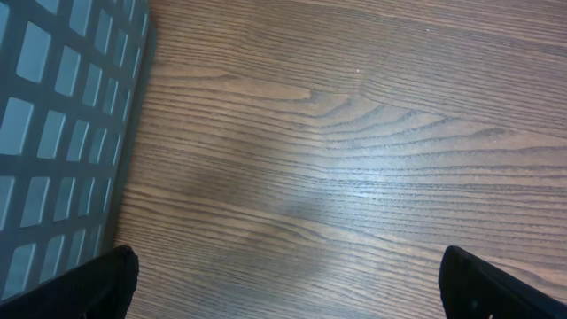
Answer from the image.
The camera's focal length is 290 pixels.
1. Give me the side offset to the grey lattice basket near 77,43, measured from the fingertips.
11.8 centimetres left
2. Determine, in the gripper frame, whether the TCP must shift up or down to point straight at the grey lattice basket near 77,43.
up
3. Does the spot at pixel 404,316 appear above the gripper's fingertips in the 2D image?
no
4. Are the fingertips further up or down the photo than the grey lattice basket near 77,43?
down
